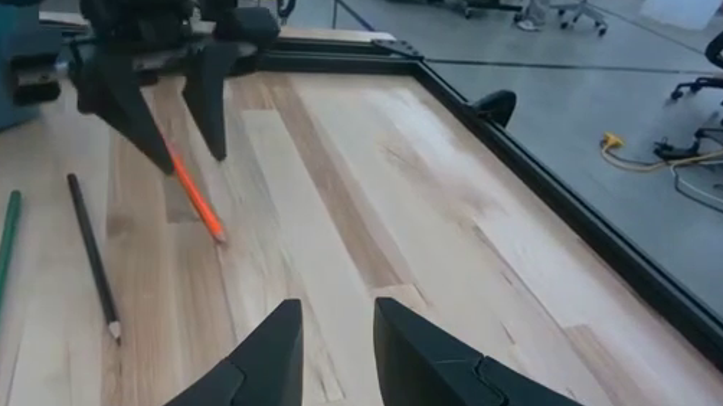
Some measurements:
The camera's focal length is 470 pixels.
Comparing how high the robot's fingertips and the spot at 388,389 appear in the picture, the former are higher.
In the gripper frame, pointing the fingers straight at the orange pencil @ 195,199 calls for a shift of 9.2 cm to the left and 5.1 cm down.
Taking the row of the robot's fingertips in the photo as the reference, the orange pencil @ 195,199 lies above it.
